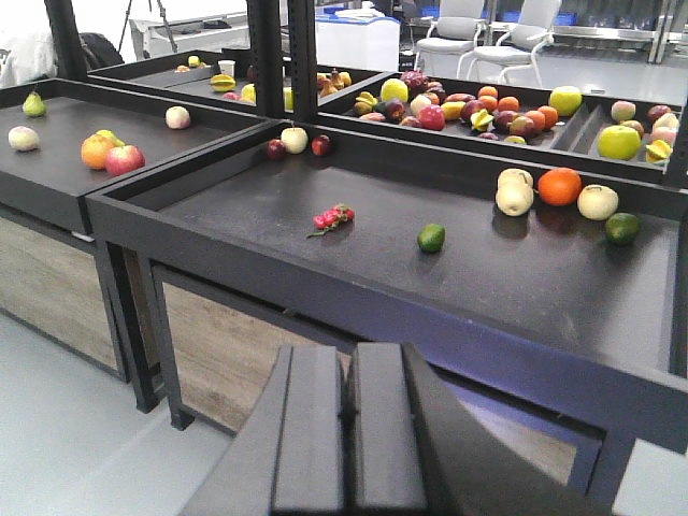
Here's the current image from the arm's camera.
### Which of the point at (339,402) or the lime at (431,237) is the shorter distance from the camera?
the point at (339,402)

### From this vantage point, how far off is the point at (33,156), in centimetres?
about 155.9 cm

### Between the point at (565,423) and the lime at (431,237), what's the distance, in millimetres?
about 398 mm

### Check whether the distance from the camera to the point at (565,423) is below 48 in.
yes

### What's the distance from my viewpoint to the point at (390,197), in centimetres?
about 130.8 cm

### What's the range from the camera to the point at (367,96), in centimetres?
about 195.6 cm

